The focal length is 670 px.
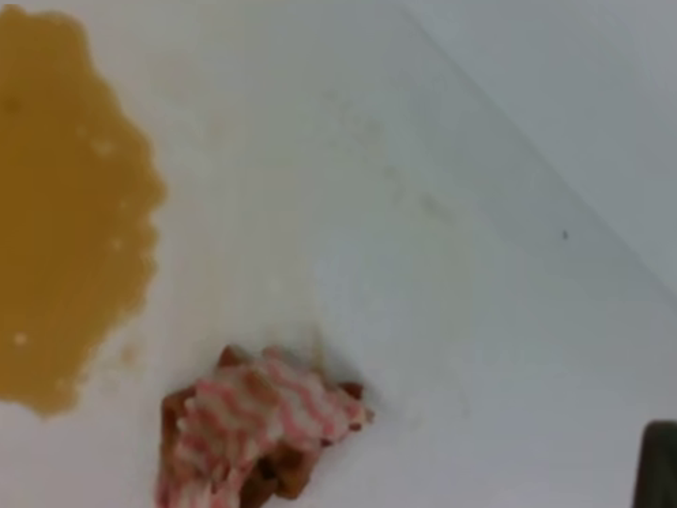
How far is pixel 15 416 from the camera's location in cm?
40.4

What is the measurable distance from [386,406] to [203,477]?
0.134 m

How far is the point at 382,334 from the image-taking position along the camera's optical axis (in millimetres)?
501

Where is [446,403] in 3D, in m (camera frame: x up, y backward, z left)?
(-0.109, -0.489, -0.078)

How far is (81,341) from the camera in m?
0.439

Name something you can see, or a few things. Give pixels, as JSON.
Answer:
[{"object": "stain", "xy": [34, 203]}, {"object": "rag", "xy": [249, 440]}]

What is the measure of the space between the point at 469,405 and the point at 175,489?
0.210 meters

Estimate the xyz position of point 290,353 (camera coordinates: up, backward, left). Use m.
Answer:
(-0.071, -0.487, 0.034)

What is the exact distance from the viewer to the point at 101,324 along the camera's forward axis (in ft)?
1.470

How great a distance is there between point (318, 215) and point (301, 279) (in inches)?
1.99

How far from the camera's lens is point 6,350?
1.375ft

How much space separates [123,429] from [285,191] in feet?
0.660

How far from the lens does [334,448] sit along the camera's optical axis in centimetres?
45.4

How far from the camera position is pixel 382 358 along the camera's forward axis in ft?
1.624

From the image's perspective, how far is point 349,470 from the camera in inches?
17.72
